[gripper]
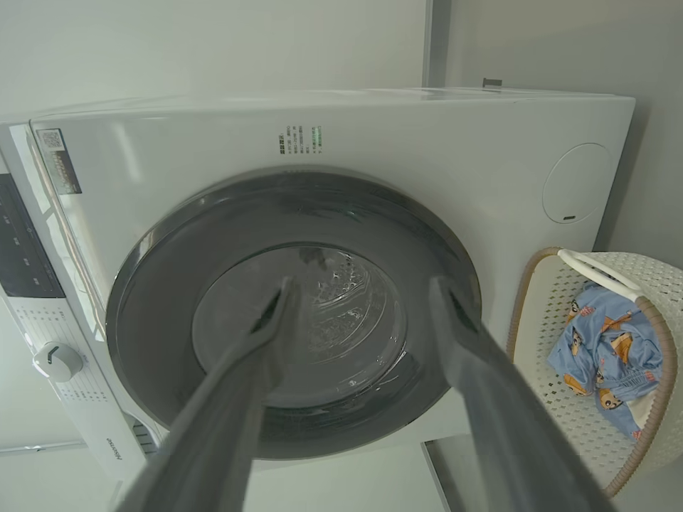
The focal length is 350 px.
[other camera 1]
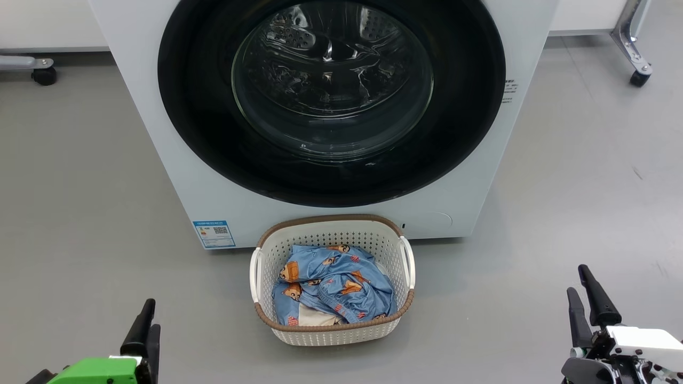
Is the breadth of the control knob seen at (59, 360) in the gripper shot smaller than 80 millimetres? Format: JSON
{"result": true}
